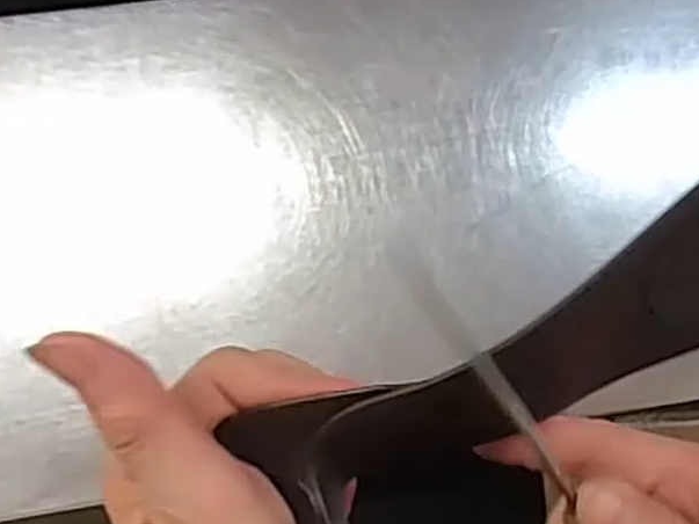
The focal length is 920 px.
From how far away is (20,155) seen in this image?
41.1cm

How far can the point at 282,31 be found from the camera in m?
0.412

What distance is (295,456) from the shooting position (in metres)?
0.276

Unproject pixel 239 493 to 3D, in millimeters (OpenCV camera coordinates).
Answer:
(-27, 63, 256)

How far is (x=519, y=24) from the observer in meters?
0.395

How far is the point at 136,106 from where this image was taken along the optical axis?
1.345ft

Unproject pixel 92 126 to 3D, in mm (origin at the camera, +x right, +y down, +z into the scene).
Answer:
(-95, -51, 410)

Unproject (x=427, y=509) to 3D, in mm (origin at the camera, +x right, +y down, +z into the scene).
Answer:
(33, 103, 379)

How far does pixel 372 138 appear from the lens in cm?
39.5

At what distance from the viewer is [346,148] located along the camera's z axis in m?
0.395

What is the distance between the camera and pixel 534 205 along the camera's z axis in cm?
37.8

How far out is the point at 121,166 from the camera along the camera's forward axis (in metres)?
0.406

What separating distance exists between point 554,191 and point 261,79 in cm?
12.8
